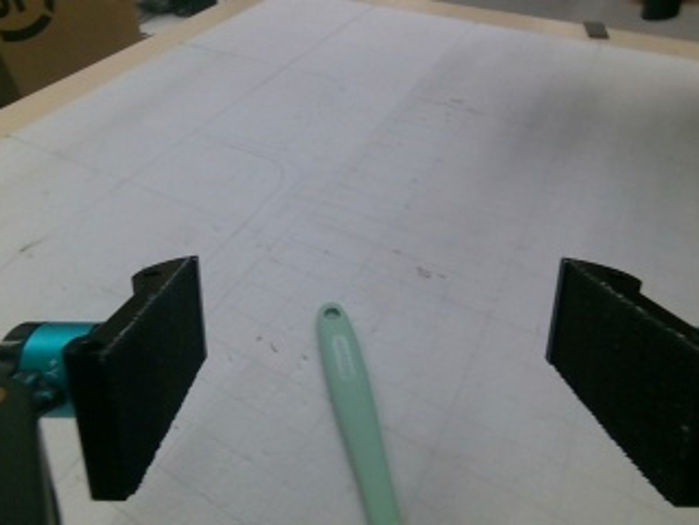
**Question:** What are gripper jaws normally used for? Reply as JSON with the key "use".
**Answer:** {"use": "grasping and holding objects"}

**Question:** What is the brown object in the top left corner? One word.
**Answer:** Box

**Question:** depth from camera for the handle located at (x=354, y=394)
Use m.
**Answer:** 0.207

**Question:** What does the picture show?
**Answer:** A long green handle with a hole in its end lies on a marked white surface between two black gripper jaws.

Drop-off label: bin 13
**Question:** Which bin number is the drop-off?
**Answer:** The drop-off is bin 13.

